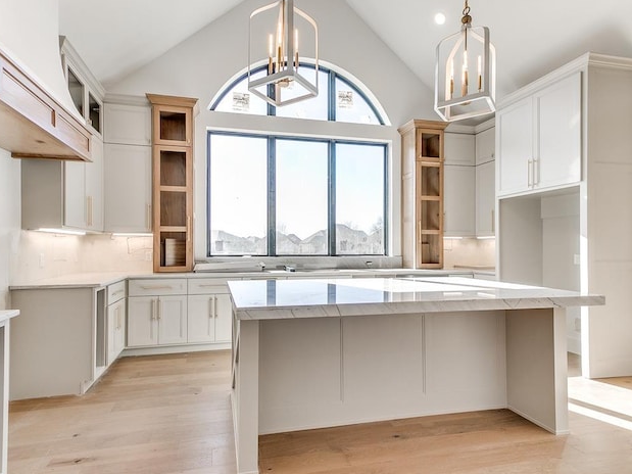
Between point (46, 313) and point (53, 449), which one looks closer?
point (53, 449)

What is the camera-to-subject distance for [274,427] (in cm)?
235

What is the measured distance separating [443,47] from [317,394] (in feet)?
14.7

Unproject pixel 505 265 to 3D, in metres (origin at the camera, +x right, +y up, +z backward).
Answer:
(2.20, -0.33, -4.49)

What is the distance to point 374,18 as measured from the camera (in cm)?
512

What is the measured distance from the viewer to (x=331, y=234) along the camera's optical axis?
5227mm

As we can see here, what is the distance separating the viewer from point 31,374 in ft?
9.68

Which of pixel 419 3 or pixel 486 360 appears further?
pixel 419 3

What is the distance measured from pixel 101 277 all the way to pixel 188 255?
942mm

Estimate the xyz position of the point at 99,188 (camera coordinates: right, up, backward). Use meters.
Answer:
(-2.26, 0.51, -4.04)

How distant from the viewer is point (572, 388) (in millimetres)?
3122

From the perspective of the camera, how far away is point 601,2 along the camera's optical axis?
330cm

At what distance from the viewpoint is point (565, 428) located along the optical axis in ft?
7.75

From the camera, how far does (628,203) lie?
136 inches

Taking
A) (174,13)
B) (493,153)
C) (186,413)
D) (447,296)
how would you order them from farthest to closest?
(493,153) > (174,13) > (186,413) > (447,296)

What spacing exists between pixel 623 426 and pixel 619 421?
79 millimetres

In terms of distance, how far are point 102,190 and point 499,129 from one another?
4.47m

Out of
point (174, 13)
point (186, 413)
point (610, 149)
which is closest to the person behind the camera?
point (186, 413)

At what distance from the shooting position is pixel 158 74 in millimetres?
4572

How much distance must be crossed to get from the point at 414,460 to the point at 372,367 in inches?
22.3

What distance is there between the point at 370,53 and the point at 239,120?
2.08 meters

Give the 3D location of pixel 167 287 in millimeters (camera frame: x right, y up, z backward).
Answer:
(-1543, -526, -4029)

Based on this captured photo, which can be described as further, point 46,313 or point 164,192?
point 164,192
